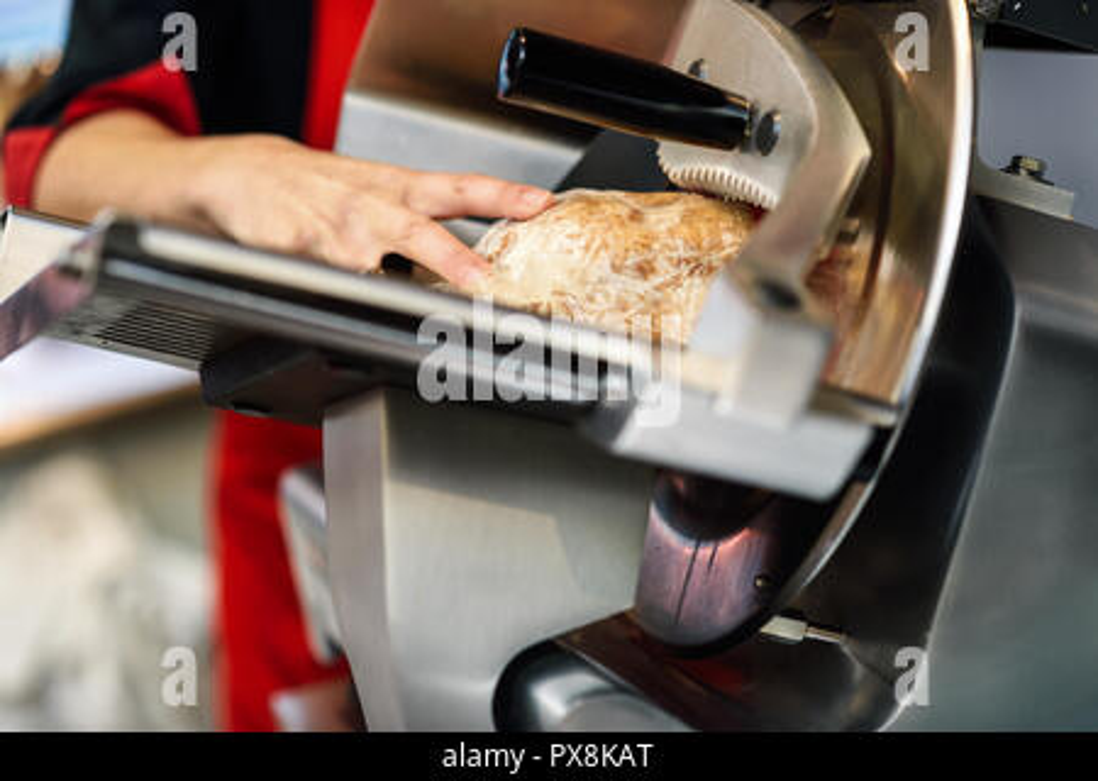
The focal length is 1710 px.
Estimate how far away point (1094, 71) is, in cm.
96.8
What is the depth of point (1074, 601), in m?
0.770
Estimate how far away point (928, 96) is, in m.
0.728
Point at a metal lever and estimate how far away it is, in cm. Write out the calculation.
Position in the image: (618, 91)
Opposite edges: (501, 59), (750, 128)
Apparent size = √((750 - 501)² + (128 - 59)²) = 258 px
Actual size ≈ 11.0 cm
Depth = focal length × actual size / apparent size = 1710 × 11.0 / 258 = 72.9 cm
